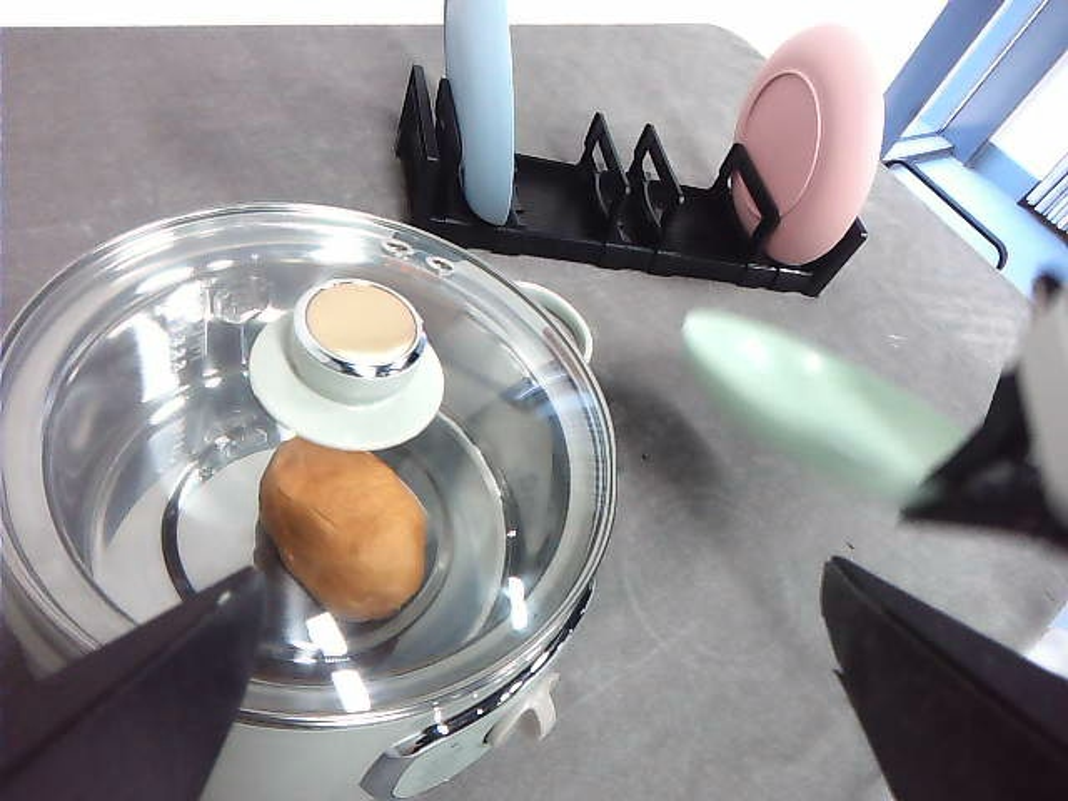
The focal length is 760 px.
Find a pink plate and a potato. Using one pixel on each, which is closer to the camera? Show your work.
Pink plate: pixel (810, 120), depth ≈ 62.7 cm
Potato: pixel (346, 524), depth ≈ 32.6 cm
Comparison: 32.6 < 62.7
Answer: potato
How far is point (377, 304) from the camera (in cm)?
28.0
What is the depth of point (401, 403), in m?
0.282
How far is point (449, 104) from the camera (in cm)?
56.9
